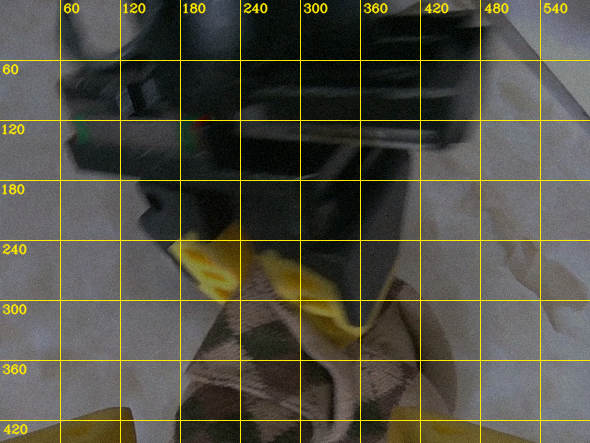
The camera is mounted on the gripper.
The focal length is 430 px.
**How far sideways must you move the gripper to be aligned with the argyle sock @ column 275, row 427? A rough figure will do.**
Roughly 4 mm right.

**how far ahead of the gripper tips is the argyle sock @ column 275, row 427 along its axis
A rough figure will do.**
21 mm in the pointing direction.

